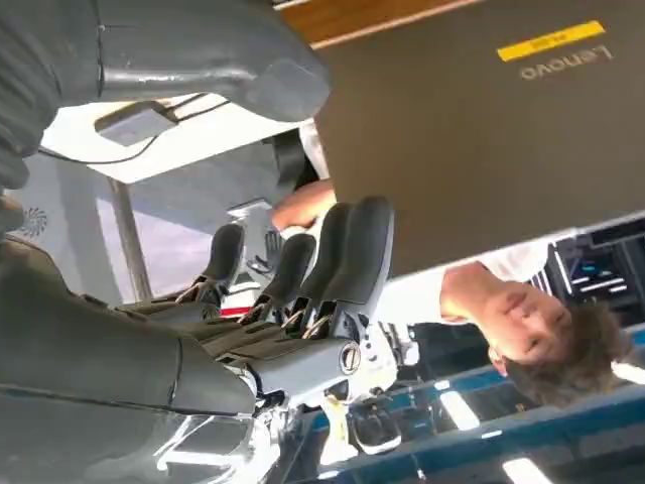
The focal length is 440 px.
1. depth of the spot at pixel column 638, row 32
1.0ft
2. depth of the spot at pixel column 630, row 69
0.9ft
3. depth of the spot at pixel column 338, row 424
6.6ft
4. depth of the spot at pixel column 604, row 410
12.0ft
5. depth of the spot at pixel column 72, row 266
4.2ft
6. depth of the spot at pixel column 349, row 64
1.1ft
